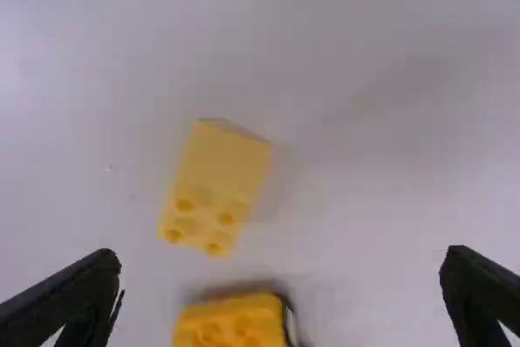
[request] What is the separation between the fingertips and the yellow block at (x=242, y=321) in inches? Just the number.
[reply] 3.4
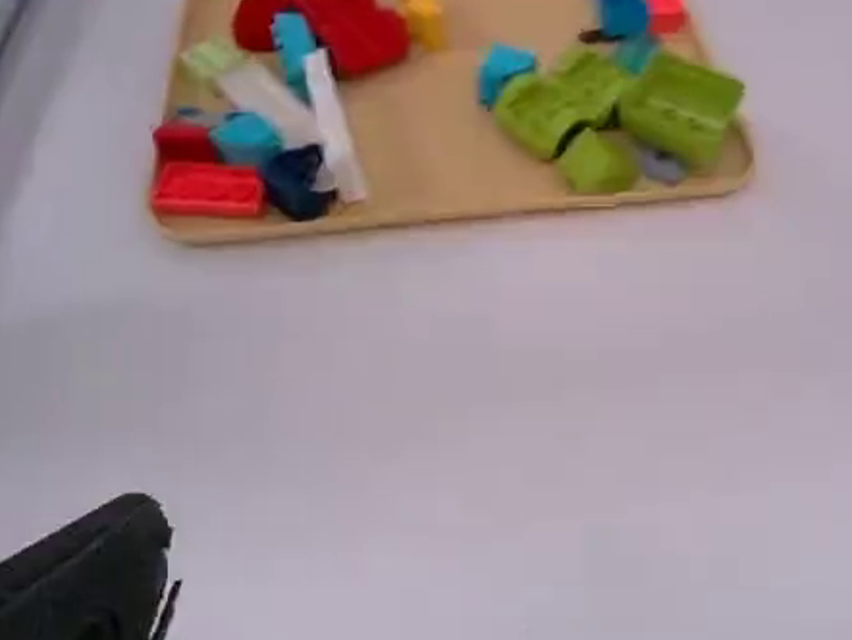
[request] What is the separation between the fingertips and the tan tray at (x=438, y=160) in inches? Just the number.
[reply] 16.1
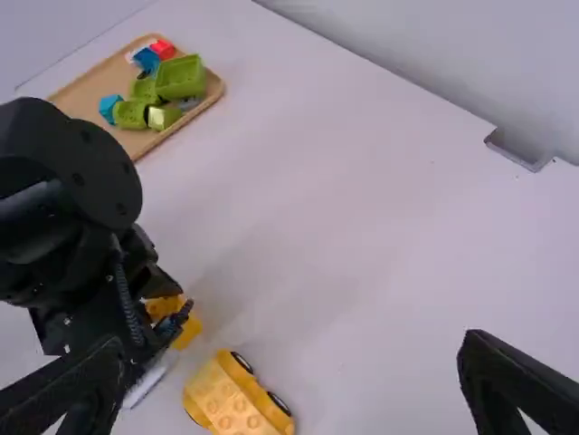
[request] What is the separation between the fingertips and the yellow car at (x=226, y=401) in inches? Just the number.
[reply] 8.7
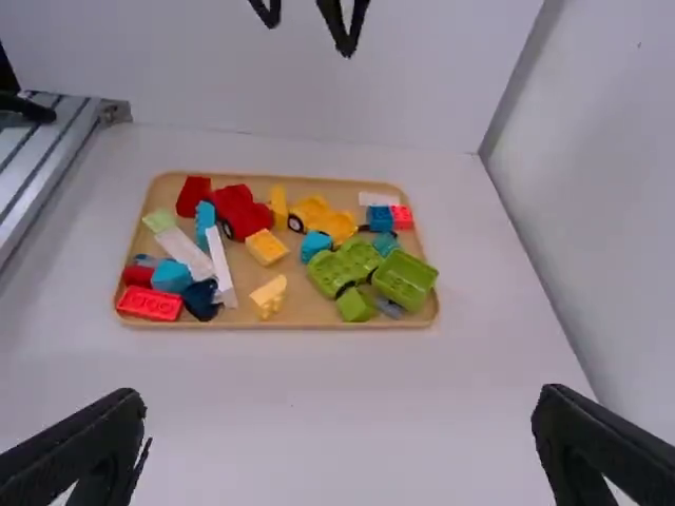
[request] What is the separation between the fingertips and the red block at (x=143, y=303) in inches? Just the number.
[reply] 16.2
